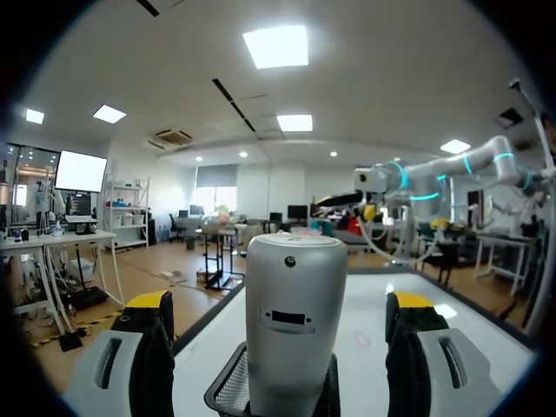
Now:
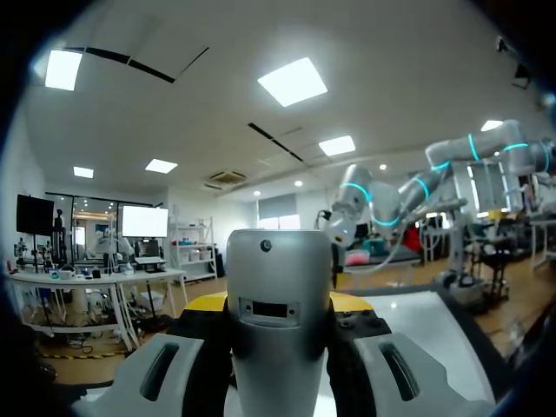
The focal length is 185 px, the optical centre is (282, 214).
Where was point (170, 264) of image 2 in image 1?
[102, 226]
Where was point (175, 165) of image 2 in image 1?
[123, 115]
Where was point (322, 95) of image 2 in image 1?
[301, 67]
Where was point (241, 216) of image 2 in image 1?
[178, 182]
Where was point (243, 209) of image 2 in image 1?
[182, 174]
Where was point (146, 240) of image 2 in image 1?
[79, 194]
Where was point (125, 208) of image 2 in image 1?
[62, 153]
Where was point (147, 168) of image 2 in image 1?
[95, 115]
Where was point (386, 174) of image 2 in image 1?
[335, 161]
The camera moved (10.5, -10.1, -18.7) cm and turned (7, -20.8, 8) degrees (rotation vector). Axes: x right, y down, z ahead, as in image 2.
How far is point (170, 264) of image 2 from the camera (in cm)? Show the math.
Same point in image 1: (102, 226)
Lens distortion: too large to triangulate
Depth ≈ 400.1 cm
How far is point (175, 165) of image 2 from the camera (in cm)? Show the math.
Same point in image 1: (123, 115)
Lens distortion: too large to triangulate
Depth ≈ 320.3 cm
